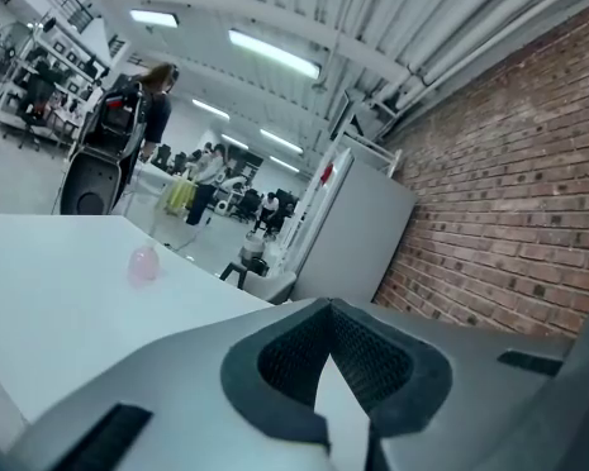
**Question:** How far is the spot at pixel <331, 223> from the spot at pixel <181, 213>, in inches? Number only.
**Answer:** 122.2

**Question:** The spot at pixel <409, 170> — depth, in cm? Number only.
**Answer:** 134.0

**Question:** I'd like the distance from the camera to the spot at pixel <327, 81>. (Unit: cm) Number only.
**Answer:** 211.9

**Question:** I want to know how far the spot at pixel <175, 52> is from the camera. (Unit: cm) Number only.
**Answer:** 270.2

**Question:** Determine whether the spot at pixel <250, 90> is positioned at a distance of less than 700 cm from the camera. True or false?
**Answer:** True

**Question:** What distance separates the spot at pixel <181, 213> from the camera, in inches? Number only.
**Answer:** 126.2

